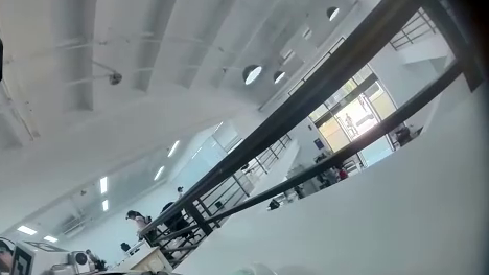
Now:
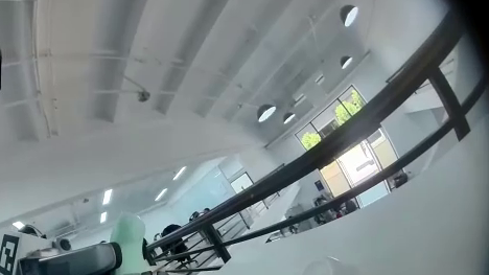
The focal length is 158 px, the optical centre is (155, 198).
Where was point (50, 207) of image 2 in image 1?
[47, 207]
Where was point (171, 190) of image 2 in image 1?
[169, 167]
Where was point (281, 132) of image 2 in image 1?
[273, 92]
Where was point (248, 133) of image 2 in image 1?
[238, 97]
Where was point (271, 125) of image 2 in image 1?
[261, 87]
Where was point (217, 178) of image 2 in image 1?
[214, 148]
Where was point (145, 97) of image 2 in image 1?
[117, 79]
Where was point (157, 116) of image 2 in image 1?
[138, 95]
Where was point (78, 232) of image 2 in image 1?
[85, 224]
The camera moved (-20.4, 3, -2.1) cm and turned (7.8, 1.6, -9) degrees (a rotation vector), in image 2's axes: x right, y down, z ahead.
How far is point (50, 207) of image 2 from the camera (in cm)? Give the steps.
Same point in image 1: (47, 207)
Lens distortion: too large to triangulate
Estimated depth ≈ 249.6 cm
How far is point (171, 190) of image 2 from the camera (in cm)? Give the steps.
Same point in image 1: (169, 167)
Lens distortion: small
Without the rotation = (169, 167) rotated by (-7.8, -1.6, 9) degrees = (167, 191)
Disparity in x = 167 - 171 = -4 px, too small to triangulate
Estimated depth ≈ 672.4 cm
